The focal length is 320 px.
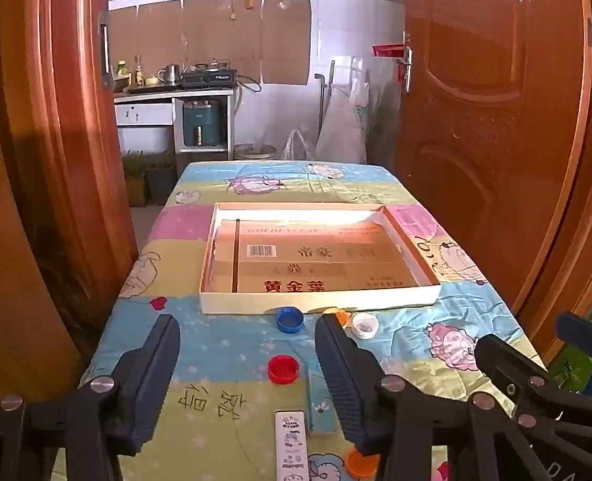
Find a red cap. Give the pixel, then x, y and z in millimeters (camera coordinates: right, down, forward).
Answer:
[284,368], at (-9, 126, 300)

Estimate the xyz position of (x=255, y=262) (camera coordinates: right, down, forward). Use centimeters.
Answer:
(-5.4, 3.0, 43.4)

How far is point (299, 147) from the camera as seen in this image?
153.4cm

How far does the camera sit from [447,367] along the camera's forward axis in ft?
1.027

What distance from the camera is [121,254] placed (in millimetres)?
383

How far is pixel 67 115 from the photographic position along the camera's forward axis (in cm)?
24.2

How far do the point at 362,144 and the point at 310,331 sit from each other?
1467mm

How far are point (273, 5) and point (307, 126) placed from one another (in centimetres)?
93.2

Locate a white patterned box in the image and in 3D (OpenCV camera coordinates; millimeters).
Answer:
[293, 454], at (4, 171, 218)

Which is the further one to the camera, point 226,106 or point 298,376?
point 226,106

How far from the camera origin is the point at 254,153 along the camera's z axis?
6.841 ft

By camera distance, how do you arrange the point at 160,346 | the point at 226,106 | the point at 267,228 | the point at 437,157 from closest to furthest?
the point at 160,346 < the point at 267,228 < the point at 437,157 < the point at 226,106

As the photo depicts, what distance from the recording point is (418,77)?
3.358 ft

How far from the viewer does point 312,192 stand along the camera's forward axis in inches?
26.54

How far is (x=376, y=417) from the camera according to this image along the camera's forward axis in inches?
2.79

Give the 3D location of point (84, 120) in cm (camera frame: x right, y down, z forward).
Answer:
(-22.3, -13.1, 27.3)

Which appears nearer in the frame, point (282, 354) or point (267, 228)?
point (282, 354)

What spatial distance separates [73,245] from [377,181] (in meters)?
0.679

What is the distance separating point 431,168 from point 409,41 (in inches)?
20.01
